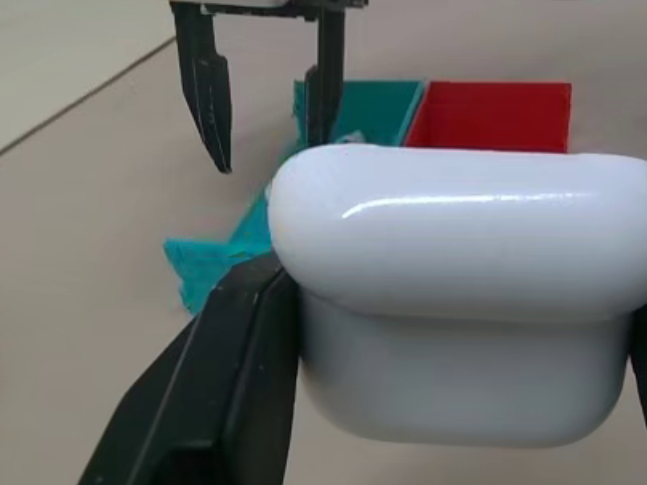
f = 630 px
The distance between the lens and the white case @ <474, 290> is 0.074 metres.
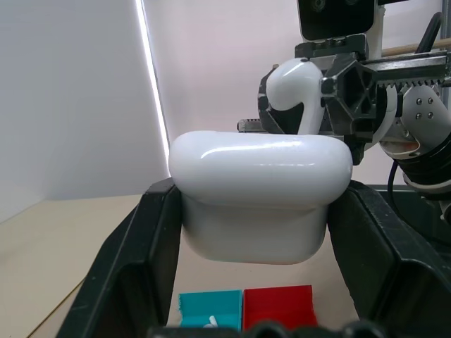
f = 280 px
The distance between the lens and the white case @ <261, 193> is 0.076 metres.
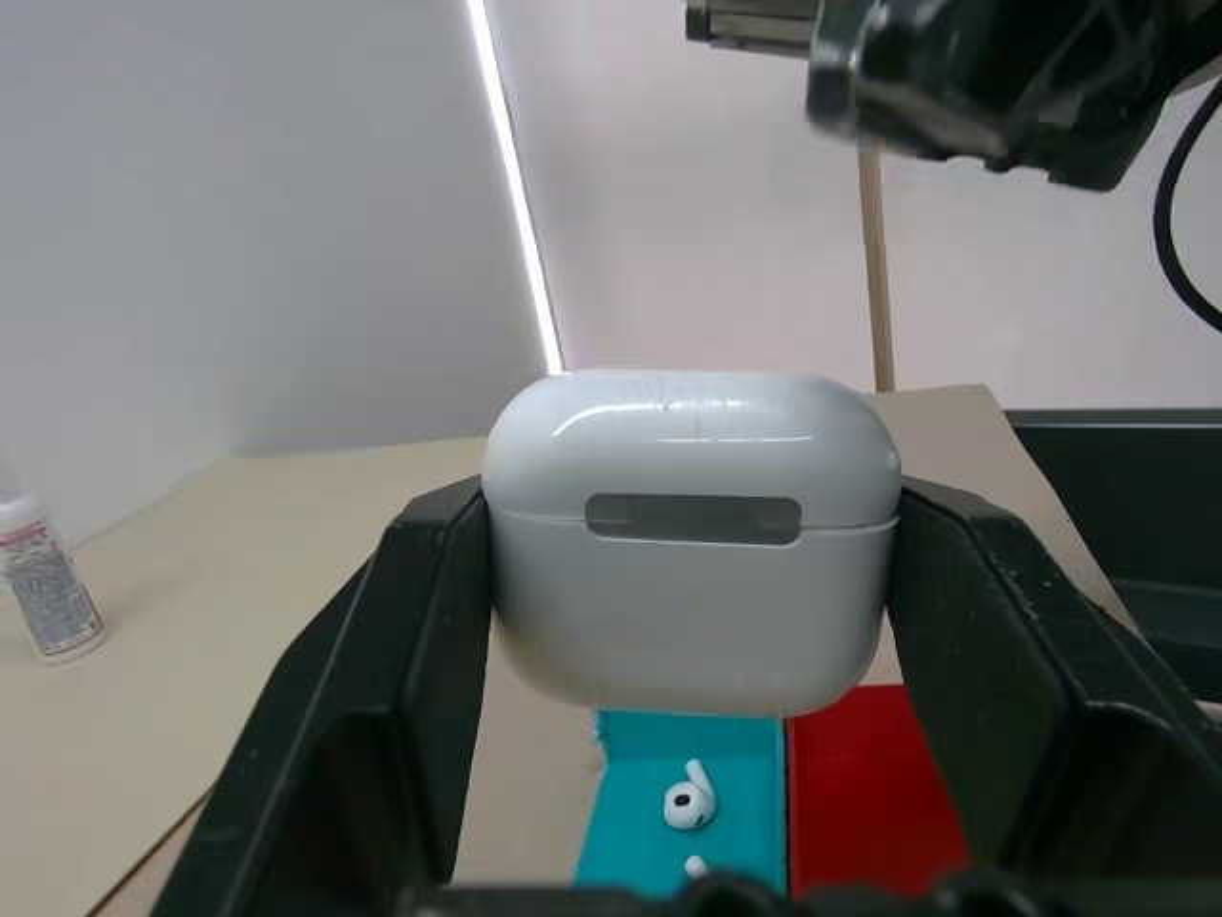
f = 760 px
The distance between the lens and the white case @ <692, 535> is 0.086 metres.
